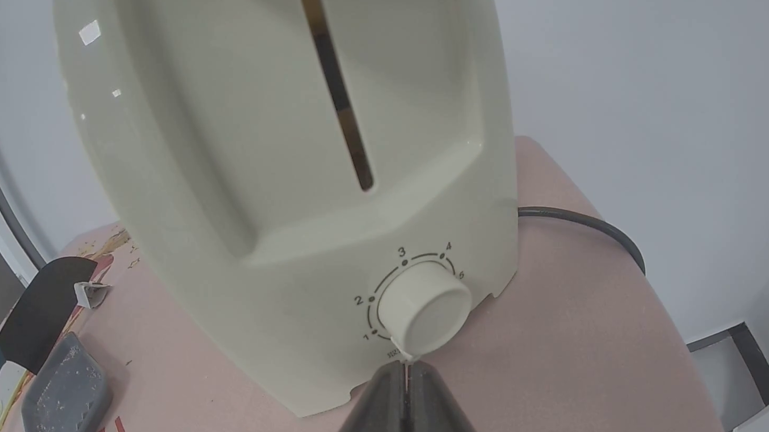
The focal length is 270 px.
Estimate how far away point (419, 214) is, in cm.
7.9
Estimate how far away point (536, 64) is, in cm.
25.3
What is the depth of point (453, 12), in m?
0.067
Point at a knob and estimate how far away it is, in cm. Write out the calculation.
Location: (426, 305)
Edges: (391, 339), (454, 276)
Apparent size = √((454 − 391)² + (339 − 276)²) = 89 px
Real size ≈ 2.7 cm
Distance from the camera = focal length × real size ÷ apparent size = 270 × 2.7 ÷ 89 = 8.2 cm
